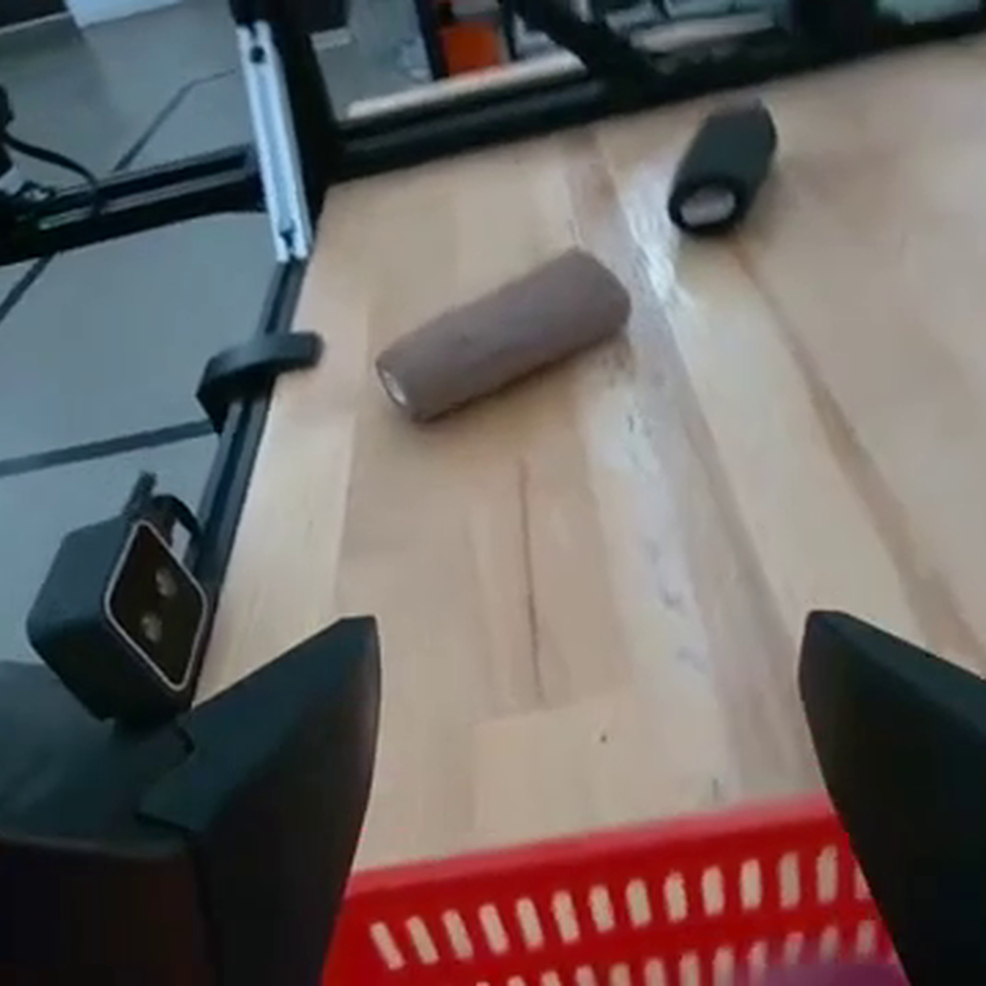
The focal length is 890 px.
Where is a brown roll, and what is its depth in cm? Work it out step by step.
Position in the image: (543, 316)
Edges: (390, 394), (614, 280)
Size in the image = √((614 − 390)² + (394 − 280)²) = 251 px
Real size ≈ 10.8 cm
Depth = focal length × real size / size in the image = 890 × 10.8 / 251 = 38.3 cm
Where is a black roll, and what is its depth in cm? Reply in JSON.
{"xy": [727, 160], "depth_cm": 43.7}
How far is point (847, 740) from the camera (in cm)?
9.3
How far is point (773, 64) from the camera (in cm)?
58.7
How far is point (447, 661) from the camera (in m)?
0.273
